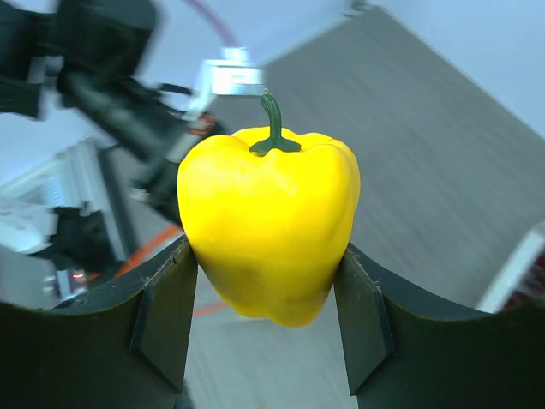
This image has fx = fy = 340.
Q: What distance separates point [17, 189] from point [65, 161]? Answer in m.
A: Roughly 0.123 m.
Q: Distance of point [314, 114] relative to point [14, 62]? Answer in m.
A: Roughly 0.511 m.
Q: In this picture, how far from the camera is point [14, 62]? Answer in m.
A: Roughly 0.254 m.
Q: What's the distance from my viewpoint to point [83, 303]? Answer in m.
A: Roughly 0.074 m.
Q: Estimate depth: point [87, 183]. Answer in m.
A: Roughly 0.726 m.
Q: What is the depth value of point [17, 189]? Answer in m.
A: Roughly 0.759 m.
